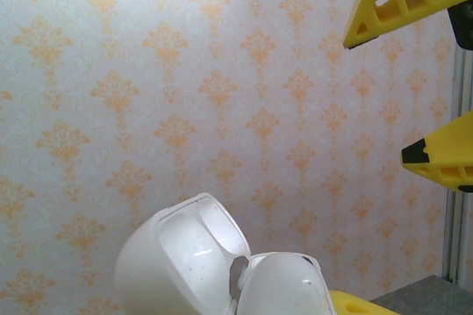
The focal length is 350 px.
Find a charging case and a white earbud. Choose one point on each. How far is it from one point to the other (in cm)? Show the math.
Charging case: pixel (174, 262), depth ≈ 5.7 cm
White earbud: pixel (283, 297), depth ≈ 6.3 cm
Difference across the image ≈ 2.0 cm
Depth difference = 6.3 - 5.7 = 0.6 cm
Total distance = √(difference across the image² + depth difference²) = √(2.0² + 0.6²) = 2.1 cm
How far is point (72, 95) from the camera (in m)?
0.436
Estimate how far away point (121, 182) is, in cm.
48.3
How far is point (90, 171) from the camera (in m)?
0.462
